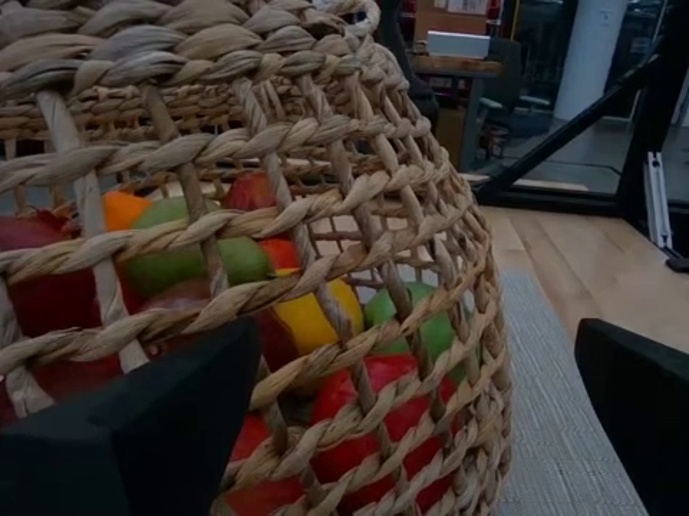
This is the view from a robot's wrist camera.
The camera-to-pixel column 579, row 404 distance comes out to 32.9 cm.
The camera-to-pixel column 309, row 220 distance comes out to 15.6 cm.
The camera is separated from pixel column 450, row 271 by 18.2 cm.
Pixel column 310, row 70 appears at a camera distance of 16.6 cm.
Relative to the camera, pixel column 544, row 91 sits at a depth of 525.8 cm.
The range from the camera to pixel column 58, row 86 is 14.3 cm.
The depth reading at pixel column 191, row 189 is 14.8 cm.
